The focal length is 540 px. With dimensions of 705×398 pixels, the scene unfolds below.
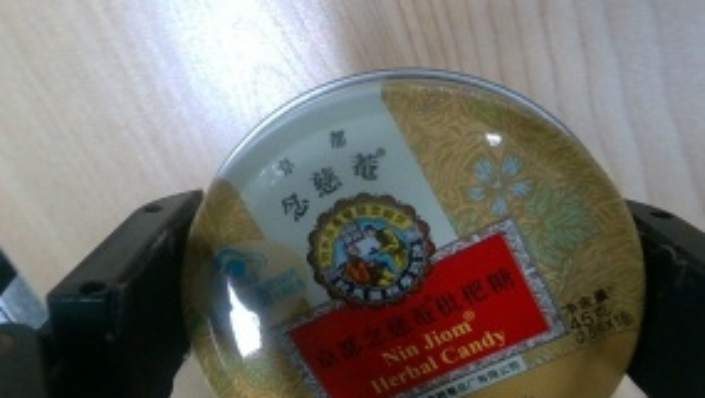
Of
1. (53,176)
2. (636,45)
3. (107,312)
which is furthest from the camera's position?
(53,176)

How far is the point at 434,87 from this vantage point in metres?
0.06

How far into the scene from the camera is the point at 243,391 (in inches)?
2.99

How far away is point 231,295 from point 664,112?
0.15m

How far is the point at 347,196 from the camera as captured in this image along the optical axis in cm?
6.7

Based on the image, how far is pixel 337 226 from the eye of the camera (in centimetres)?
6.8

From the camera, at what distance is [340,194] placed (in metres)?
0.07

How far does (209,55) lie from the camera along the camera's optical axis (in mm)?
169

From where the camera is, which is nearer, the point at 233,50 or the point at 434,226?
the point at 434,226

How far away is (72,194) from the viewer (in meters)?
0.19

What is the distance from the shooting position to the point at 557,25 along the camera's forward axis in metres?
0.16

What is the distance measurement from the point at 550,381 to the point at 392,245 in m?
0.03

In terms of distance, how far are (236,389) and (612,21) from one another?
14.7 cm

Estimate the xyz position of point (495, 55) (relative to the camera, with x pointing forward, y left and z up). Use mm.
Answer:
(164, -43, 44)

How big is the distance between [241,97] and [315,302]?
0.386ft

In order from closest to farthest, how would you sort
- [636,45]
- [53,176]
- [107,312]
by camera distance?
[107,312] < [636,45] < [53,176]

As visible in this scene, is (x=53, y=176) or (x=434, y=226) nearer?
(x=434, y=226)

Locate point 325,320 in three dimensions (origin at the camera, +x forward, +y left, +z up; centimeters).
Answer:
(7.2, 0.4, -1.6)

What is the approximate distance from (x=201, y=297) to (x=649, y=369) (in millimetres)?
65

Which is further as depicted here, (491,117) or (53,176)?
(53,176)

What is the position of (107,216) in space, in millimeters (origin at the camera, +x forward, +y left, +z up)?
(197, 91, -6)

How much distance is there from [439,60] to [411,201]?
109mm

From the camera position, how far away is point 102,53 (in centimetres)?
17.1
